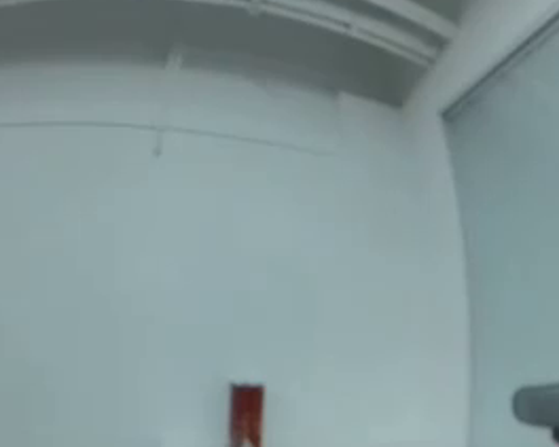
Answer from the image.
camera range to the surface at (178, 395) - 1.018m
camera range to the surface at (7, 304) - 0.935m
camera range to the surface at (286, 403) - 1.144m
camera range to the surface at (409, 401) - 1.343m
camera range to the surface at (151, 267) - 1.185m
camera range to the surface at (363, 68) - 2.188m
